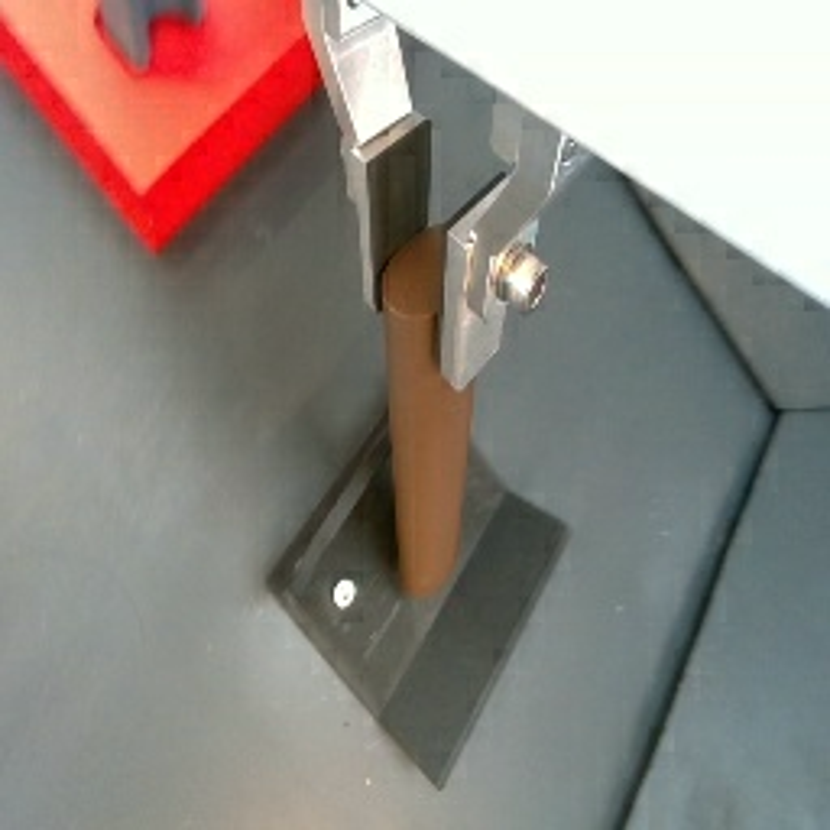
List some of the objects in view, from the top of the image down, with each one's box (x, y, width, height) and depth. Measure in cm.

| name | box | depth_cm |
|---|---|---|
| red block | [0, 0, 318, 250] | 21.6 |
| black plastic base | [272, 425, 295, 363] | 25.8 |

